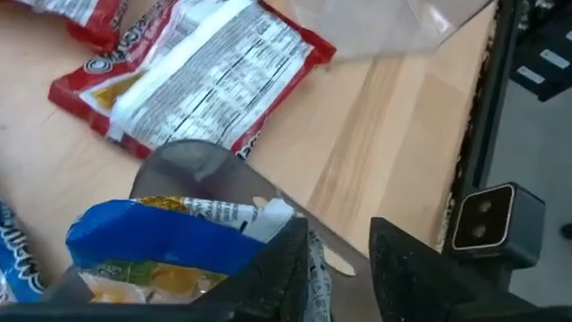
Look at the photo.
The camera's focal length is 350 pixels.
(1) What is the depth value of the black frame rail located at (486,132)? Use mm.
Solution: 294mm
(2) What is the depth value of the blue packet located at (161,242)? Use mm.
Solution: 92mm
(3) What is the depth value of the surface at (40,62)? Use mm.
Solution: 228mm
